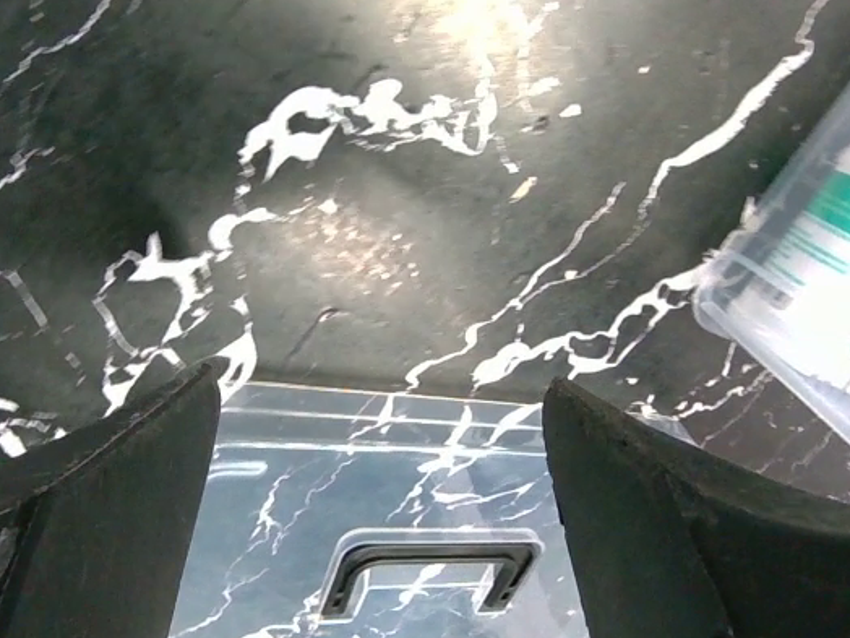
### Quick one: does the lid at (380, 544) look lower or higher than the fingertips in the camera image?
lower

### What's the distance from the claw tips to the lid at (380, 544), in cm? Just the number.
9.5

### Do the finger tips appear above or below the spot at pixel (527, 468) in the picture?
above

